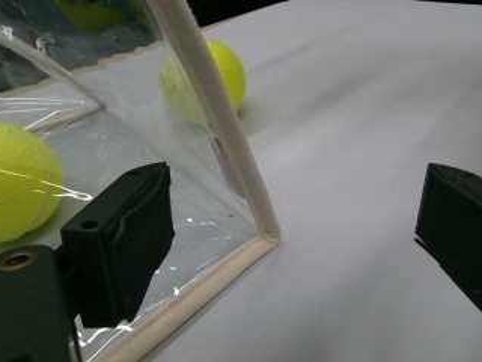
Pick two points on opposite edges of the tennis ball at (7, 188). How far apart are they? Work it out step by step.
Physical size ≈ 6.2 cm
Edges: (7, 124), (7, 240)
Size in the image = 240 − 124 = 116 px
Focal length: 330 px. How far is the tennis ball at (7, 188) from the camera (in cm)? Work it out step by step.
Distance = focal length × physical size / size in the image = 330 × 6.2 / 116 = 17.6 cm
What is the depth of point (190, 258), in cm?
17.2
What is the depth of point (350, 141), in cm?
24.7
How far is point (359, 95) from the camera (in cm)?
30.4
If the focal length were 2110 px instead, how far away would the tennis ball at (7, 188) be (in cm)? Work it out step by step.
Distance = focal length × physical size / size in the image = 2110 × 6.2 / 116 = 112.8 cm
